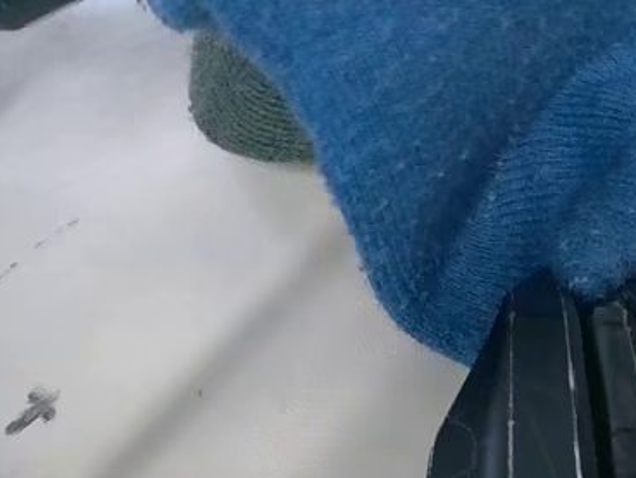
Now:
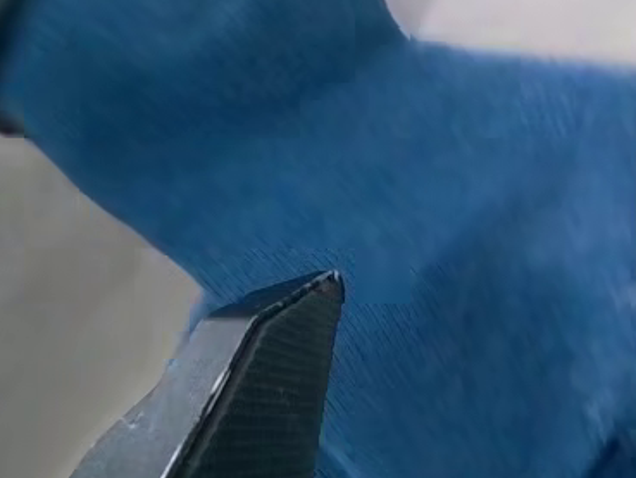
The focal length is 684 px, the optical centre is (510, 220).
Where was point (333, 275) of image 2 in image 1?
on the gripper
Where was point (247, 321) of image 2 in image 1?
on the gripper
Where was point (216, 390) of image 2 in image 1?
on the gripper
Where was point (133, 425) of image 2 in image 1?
on the gripper
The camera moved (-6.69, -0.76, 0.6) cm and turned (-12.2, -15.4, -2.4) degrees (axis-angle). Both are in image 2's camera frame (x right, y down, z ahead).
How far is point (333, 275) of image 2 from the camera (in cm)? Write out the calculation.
Same point in image 1: it moves with the camera, so can't triangulate
Depth by eye ~ 9.9 cm
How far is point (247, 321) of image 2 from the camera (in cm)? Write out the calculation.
Same point in image 1: it moves with the camera, so can't triangulate
Depth by eye ~ 7.6 cm
